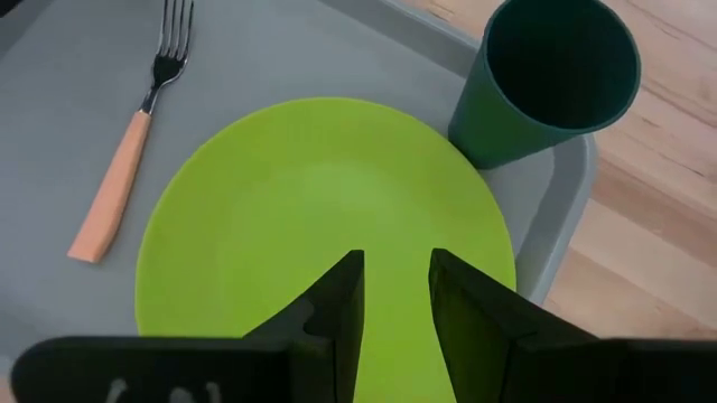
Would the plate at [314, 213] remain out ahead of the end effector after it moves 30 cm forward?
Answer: nope
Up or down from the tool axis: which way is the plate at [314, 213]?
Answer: down
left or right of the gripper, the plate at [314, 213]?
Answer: left
